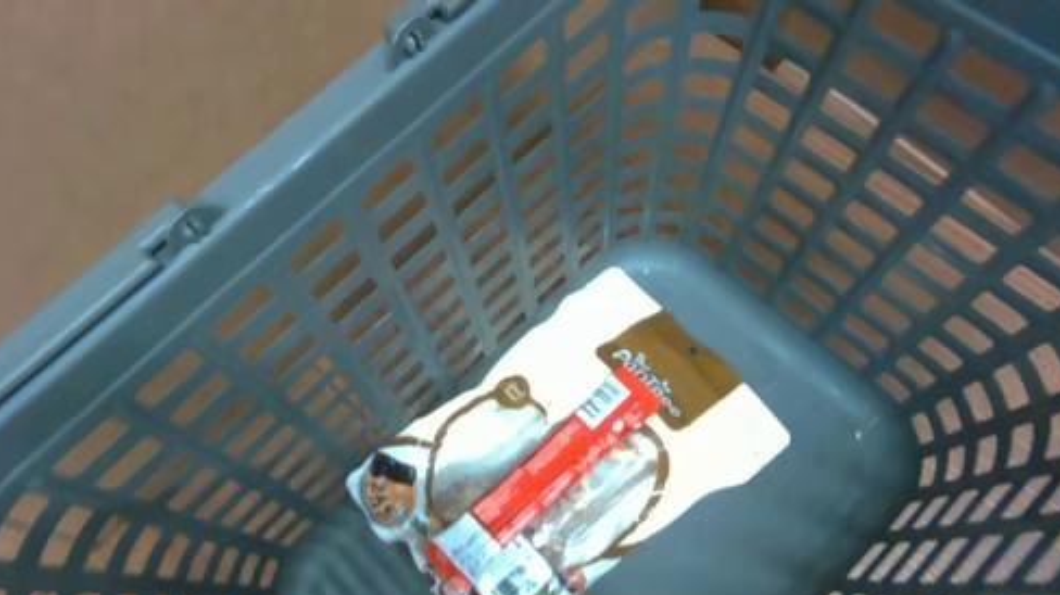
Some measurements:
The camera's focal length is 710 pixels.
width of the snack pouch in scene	13 cm.
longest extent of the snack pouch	22 cm.
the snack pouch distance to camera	39 cm.
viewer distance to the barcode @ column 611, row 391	41 cm.
